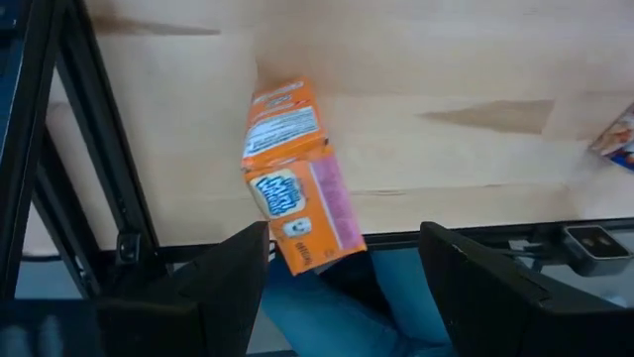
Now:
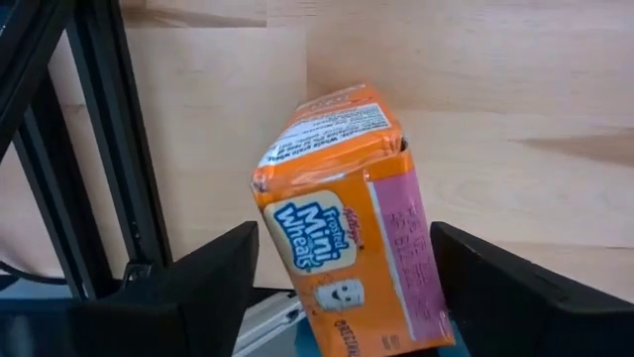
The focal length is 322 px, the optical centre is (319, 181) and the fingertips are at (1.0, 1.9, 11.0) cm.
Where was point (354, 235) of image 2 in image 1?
[303, 192]
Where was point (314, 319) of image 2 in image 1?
[282, 244]
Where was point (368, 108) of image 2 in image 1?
[305, 112]
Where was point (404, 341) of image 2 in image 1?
[337, 251]
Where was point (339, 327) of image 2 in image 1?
[298, 247]
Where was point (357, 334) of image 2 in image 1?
[309, 250]
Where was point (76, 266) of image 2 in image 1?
[70, 244]
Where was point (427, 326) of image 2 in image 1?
[349, 241]
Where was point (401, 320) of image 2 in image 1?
[334, 239]
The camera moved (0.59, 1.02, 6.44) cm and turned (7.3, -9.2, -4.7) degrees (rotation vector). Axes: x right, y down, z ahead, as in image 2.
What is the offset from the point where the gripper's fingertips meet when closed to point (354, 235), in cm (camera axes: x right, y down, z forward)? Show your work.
Match in image 1: (303, 192)
Lens distortion: small
Corrected for the turn = (303, 192) rotated by (-7.3, 9.2, 4.7) degrees = (352, 234)
Disparity in x = 352 - 354 = -2 px, too small to triangulate
Depth by eye ≈ 8.3 cm
Right of the camera = (x - centre x) × depth / focal length = (354 - 319) × 8.3 / 322 = 0.9 cm
Down from the camera = (y - centre y) × depth / focal length = (235 - 181) × 8.3 / 322 = 1.4 cm
From the fingertips = (right, down, depth) - fingertips = (0.9, 1.4, 8.3) - (1.0, 1.9, 11.0) = (-0.1, -0.5, -2.7) cm
Would closing now pinch that exact spot? maybe
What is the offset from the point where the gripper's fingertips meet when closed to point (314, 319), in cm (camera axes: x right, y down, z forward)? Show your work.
Match in image 1: (282, 244)
Lens distortion: small
Corrected for the turn = (282, 244) rotated by (-7.3, 9.2, 4.7) degrees = (327, 286)
Disparity in y = 286 - 319 = -33 px
Pixels from centre = 286 - 181 = 105 px
Depth = (focal length × move down - pixels from centre × move ahead) / disparity = (322 × 1.02 - 105 × 6.44) / (-33) = (328.44 - 676.2) / (-33) = -347.76 / (-33) = 10.5 cm
Right of the camera = (x - centre x) × depth / focal length = (314 - 319) × 10.5 / 322 = -0.2 cm
Down from the camera = (y - centre y) × depth / focal length = (319 - 181) × 10.5 / 322 = 4.5 cm
From the fingertips = (right, down, depth) - fingertips = (-0.2, 4.5, 10.5) - (1.0, 1.9, 11.0) = (-1.2, 2.6, -0.5) cm
Would closing now pinch that exact spot? no
